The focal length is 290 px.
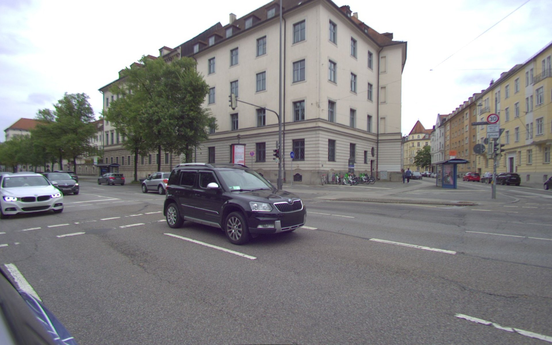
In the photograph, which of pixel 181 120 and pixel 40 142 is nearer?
pixel 181 120

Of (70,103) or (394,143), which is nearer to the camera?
(394,143)

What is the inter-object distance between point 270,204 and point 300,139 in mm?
24648

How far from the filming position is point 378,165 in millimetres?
39807

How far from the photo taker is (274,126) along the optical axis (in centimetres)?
3256

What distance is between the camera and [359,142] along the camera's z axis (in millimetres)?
35702

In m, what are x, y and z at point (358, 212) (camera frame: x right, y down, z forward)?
(3.22, 1.47, 10.63)

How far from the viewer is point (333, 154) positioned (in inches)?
1231

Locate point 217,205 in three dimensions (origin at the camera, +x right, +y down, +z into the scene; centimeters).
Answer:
(-122, 76, 650)

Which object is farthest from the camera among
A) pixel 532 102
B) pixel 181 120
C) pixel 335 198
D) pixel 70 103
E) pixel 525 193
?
pixel 70 103

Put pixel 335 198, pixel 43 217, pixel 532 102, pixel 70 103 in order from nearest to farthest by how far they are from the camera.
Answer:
1. pixel 43 217
2. pixel 335 198
3. pixel 532 102
4. pixel 70 103

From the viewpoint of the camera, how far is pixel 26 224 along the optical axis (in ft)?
27.7

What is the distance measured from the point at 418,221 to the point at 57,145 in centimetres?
5632

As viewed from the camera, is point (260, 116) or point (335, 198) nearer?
point (335, 198)

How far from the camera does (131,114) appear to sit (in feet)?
91.2

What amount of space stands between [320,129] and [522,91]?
122ft

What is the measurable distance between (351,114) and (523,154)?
30.1 m

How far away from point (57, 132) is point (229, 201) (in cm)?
5799

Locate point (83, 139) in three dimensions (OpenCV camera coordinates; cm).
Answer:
(-3343, -557, 5098)

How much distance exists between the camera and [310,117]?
29.3m

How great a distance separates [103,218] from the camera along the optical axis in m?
9.15

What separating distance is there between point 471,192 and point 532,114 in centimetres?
3321

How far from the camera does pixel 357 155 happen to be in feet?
116
